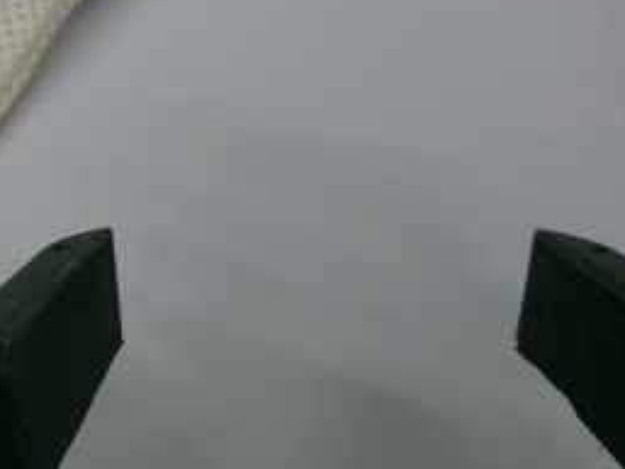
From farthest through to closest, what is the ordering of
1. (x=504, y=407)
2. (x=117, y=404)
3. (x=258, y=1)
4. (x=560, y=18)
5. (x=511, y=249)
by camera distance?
(x=560, y=18) > (x=258, y=1) > (x=511, y=249) > (x=504, y=407) > (x=117, y=404)

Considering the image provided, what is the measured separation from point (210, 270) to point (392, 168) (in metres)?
0.069

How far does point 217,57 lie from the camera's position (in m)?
0.182

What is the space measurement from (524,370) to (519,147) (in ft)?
0.270

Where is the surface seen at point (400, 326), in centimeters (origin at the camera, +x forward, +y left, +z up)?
(14.3, -2.3, -2.5)

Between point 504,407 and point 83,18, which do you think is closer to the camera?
point 504,407

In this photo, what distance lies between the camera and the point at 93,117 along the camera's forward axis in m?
0.157

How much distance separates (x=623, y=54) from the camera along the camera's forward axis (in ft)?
0.760

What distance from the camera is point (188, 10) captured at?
19.1 cm

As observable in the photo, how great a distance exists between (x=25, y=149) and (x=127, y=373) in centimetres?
7.3

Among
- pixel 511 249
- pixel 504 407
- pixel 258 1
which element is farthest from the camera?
pixel 258 1

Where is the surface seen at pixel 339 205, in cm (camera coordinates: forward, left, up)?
(16.0, -0.8, 0.9)

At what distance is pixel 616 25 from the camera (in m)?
0.243

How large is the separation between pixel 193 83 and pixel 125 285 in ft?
0.250

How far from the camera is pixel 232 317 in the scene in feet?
0.442

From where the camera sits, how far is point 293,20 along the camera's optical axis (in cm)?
20.0

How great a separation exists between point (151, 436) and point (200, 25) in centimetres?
14.1

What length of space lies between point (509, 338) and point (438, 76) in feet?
0.337

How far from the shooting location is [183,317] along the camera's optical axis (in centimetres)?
13.2

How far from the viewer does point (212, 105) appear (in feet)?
0.559

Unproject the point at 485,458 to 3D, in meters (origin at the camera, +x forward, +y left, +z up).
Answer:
(0.130, -0.041, -0.053)

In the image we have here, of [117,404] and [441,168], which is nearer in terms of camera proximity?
[117,404]

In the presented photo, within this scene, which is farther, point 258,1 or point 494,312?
point 258,1
